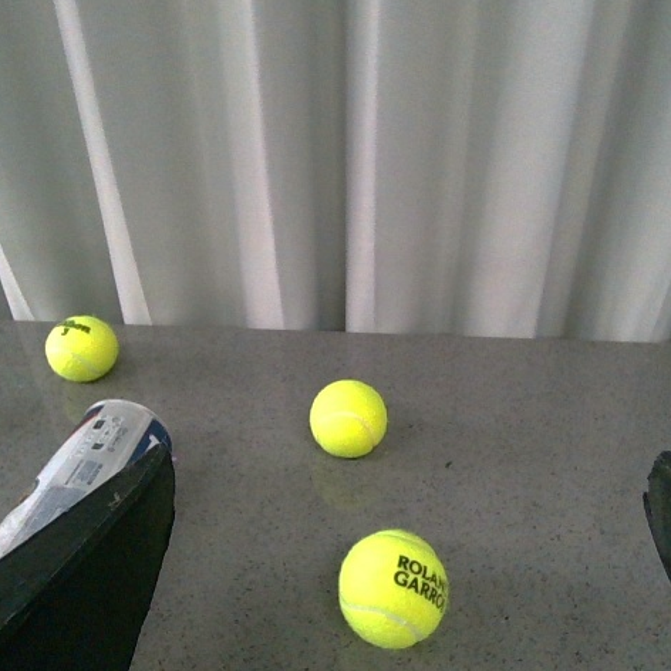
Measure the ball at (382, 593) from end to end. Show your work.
Actual size ~ 6.4 cm
Edges: (344, 613), (440, 565)
Size in pixels = sqrt((440 - 344)**2 + (613 - 565)**2) = 107 px
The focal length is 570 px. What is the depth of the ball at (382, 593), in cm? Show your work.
Distance from the camera = focal length * actual size / size in pixels = 570 * 6.4 / 107 = 34.1 cm
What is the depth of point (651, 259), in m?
0.644
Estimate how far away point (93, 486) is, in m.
0.355
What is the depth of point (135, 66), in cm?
55.8
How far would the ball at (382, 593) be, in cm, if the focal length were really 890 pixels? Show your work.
Distance from the camera = focal length * actual size / size in pixels = 890 * 6.4 / 107 = 53.2 cm
